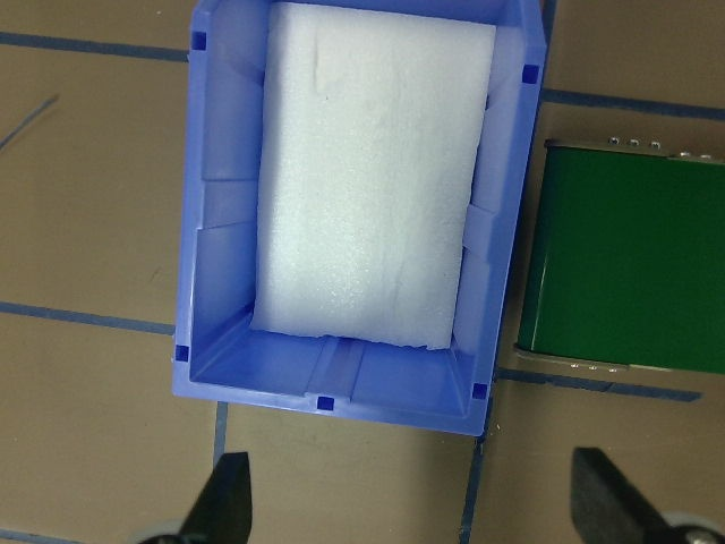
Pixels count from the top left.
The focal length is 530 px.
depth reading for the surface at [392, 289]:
42.9 cm
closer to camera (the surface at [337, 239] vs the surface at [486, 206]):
the surface at [486, 206]
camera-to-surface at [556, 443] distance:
47.4 cm
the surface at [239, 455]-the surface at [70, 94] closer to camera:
the surface at [239, 455]
